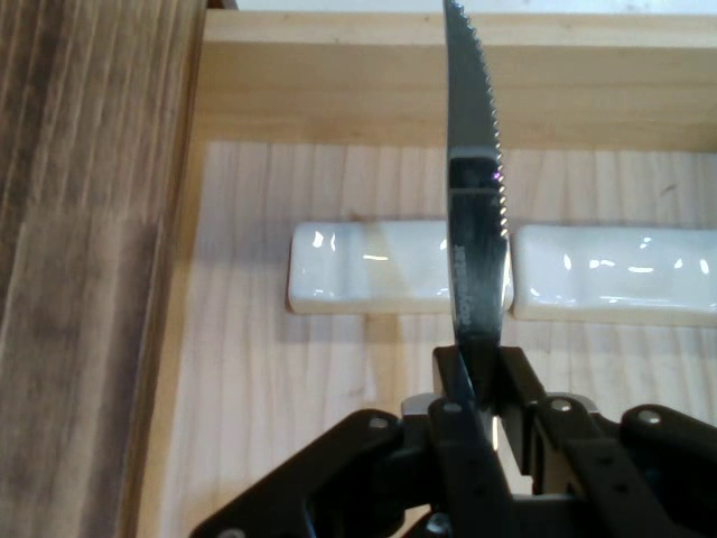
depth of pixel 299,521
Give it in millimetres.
about 102mm
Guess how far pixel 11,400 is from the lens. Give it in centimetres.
about 21.9cm
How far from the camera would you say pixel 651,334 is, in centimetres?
about 32.2cm
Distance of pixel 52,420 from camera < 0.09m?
no
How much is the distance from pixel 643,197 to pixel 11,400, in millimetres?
about 292mm
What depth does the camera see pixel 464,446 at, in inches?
about 4.6in
